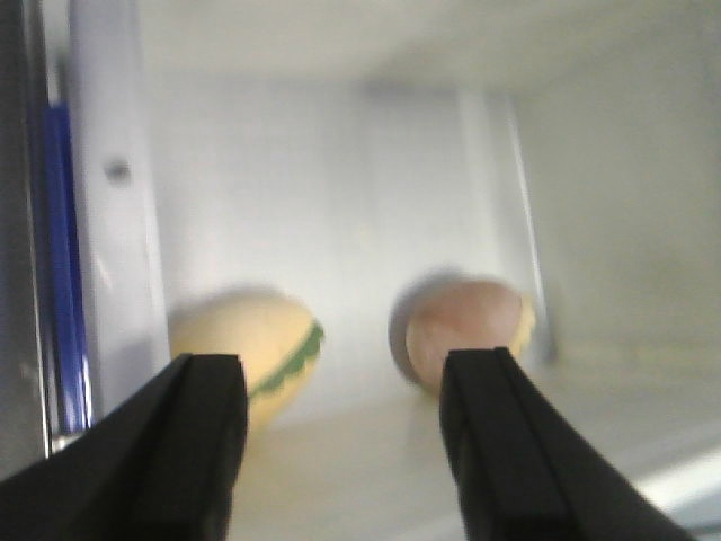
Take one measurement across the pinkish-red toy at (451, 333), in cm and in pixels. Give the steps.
True span: about 9.9 cm
Endpoints: (407, 354), (526, 299)
Span in the image = sqrt((526 - 407)^2 + (354 - 299)^2) = 131 px
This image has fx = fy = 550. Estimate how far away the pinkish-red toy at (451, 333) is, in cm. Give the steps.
Distance from the camera = focal length * true span / span in the image = 550 * 9.9 / 131 = 41.6 cm
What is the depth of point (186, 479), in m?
0.076
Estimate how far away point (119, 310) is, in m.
0.153
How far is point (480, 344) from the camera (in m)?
0.377
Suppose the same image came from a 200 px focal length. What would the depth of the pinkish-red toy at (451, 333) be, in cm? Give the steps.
Distance from the camera = focal length * true span / span in the image = 200 * 9.9 / 131 = 15.1 cm
